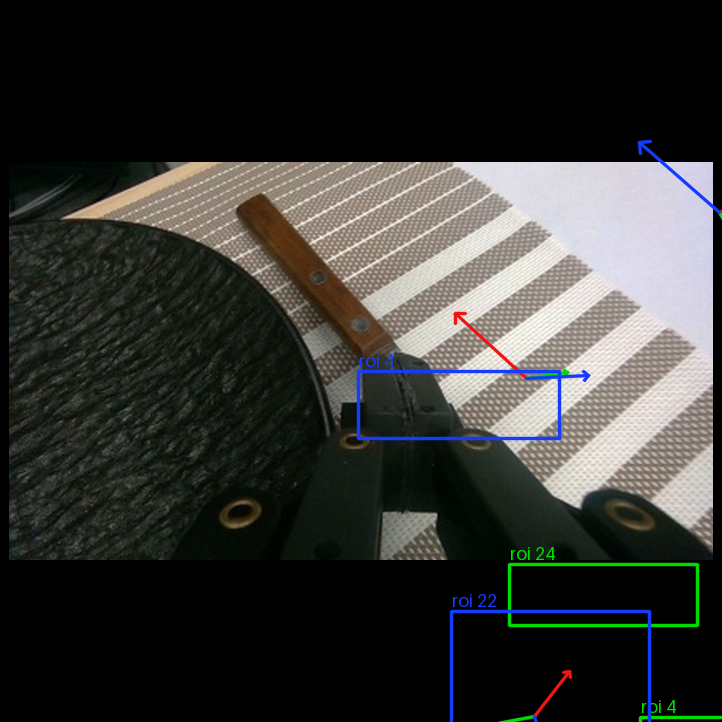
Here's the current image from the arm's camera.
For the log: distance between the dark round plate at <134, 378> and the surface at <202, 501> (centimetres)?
Approximately 5.0 cm.

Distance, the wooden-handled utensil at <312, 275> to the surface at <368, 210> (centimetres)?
They're about 5.2 cm apart.

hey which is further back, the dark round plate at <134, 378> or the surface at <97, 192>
The surface at <97, 192> is deeper.

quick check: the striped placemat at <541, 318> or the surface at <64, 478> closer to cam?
It looks like the surface at <64, 478> is nearer.

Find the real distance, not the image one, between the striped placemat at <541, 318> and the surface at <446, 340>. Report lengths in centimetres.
3.9 cm

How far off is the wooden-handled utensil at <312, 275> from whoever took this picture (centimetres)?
Looks like 13.6 cm.

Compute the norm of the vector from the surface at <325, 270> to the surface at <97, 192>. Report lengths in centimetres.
Close to 138.3 cm.

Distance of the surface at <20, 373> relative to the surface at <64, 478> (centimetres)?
4.4 cm

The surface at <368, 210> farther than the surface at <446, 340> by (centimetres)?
3.0 cm more distance.

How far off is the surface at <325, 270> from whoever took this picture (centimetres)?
The depth is 13.6 cm.

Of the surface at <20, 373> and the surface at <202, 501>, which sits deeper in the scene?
I think the surface at <20, 373>.

